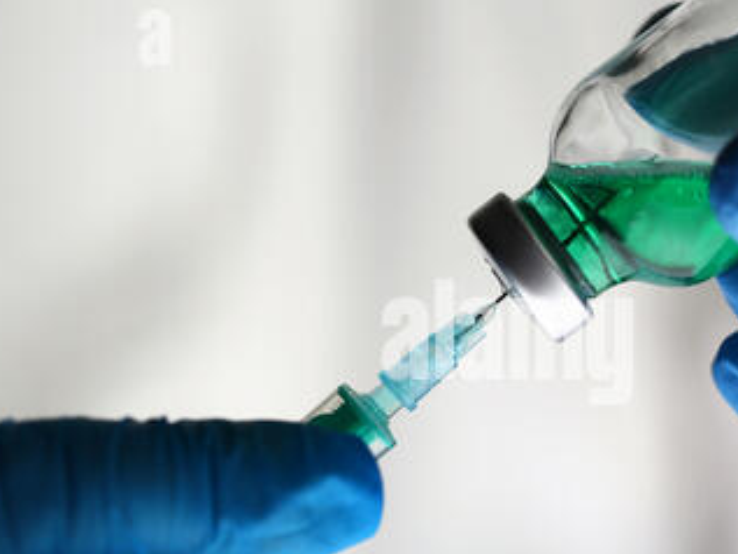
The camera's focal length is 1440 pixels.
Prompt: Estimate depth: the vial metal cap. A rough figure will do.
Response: Roughly 18 cm.

